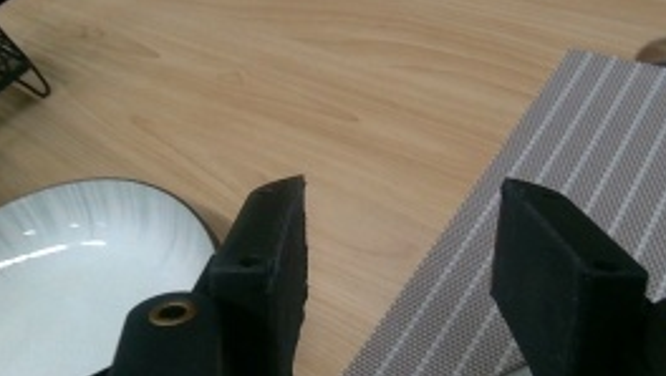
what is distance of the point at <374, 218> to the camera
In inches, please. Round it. 10 inches
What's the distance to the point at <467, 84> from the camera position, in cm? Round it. 31 centimetres
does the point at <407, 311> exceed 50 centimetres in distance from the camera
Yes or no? no
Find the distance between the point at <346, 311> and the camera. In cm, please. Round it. 23 centimetres
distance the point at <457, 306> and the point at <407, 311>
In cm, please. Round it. 2 centimetres
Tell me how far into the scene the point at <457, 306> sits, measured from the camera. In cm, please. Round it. 22 centimetres
